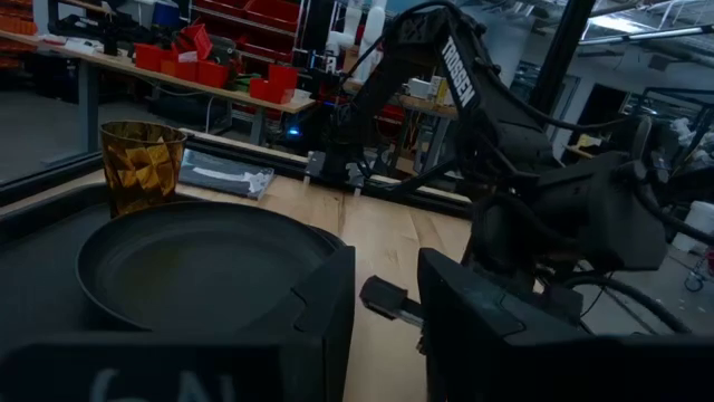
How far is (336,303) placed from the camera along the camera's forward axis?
6.8cm

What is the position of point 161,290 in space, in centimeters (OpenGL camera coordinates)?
(-18.6, -8.1, -33.6)

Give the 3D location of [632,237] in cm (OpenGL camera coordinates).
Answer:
(16.6, -2.0, -21.8)

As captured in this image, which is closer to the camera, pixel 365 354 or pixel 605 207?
pixel 605 207

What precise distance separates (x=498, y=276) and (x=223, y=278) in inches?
10.54

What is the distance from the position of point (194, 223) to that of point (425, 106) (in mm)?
2209

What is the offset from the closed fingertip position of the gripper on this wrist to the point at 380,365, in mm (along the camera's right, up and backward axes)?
(9, -127, -217)

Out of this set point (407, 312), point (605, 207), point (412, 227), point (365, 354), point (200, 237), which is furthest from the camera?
point (412, 227)

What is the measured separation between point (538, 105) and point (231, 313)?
0.695 meters

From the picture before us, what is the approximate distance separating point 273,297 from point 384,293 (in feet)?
0.477

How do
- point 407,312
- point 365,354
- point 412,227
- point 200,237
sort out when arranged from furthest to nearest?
point 412,227
point 200,237
point 365,354
point 407,312

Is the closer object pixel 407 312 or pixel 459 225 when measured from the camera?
pixel 407 312

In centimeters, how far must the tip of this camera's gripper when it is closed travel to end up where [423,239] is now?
55.2

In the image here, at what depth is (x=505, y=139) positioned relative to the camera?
0.289 meters

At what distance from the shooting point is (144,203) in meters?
0.439

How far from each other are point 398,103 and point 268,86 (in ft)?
2.975

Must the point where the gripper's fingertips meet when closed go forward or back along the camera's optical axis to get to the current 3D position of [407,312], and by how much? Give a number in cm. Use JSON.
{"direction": "forward", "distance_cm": 15.9}

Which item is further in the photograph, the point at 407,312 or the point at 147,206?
the point at 147,206

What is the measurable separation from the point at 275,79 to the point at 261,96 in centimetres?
15.4

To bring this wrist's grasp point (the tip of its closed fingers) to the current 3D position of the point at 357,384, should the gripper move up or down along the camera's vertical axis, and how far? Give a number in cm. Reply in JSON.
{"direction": "down", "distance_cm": 13.0}

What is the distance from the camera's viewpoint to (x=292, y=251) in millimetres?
454

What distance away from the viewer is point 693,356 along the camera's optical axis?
3.4 cm

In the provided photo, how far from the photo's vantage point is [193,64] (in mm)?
2540

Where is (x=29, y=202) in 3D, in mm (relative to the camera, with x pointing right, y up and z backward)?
(-408, 2, -442)

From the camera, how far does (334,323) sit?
63 millimetres

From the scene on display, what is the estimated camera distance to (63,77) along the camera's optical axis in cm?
406.6

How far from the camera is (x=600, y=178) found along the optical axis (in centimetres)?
22.5
